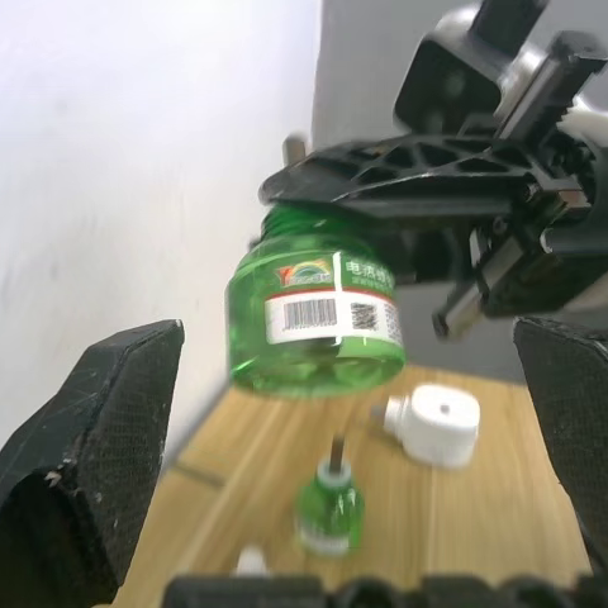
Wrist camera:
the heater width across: 0.063 m.
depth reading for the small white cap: 0.280 m.
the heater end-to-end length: 0.092 m.
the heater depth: 0.382 m.
